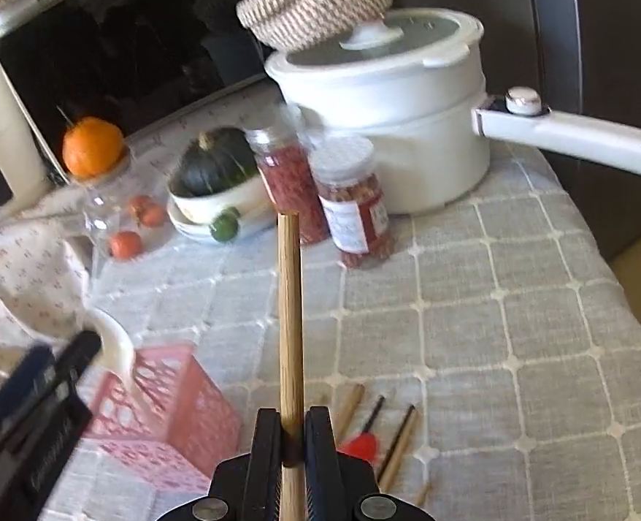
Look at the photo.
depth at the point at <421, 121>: 40.1 cm.
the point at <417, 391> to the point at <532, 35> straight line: 46.7 cm.
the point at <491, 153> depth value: 52.7 cm.
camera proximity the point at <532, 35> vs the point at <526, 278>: The point at <526, 278>.
